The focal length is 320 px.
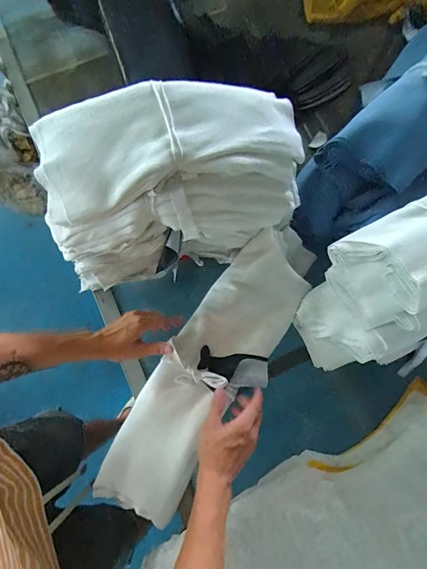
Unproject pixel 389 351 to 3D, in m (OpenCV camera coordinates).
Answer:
(0.307, 0.116, 0.558)

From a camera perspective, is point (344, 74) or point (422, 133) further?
point (344, 74)

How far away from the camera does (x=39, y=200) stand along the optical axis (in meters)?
0.897

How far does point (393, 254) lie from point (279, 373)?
13.82 inches

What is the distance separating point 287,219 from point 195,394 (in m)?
0.371

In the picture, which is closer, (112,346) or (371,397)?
(112,346)

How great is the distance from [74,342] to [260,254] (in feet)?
1.182

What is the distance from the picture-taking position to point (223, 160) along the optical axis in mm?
482

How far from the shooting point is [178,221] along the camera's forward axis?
503mm

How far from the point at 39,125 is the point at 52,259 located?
56.24 inches

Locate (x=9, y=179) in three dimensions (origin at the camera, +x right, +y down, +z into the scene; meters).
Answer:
(-0.562, -0.288, 0.882)

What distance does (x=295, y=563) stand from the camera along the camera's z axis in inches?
19.22

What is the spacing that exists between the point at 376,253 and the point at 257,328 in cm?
24.8

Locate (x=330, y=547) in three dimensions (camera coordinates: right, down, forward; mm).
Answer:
(180, 406, 494)

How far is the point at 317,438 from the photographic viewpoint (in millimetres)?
624

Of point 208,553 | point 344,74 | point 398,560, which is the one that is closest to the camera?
point 208,553

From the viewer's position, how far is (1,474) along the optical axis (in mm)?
496

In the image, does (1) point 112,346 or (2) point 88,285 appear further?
(2) point 88,285

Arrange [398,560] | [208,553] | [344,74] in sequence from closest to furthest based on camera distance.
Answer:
[208,553], [398,560], [344,74]

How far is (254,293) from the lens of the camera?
24.61 inches

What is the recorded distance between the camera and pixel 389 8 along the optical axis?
0.828 metres

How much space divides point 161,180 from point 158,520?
0.590 m

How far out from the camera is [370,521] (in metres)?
0.502
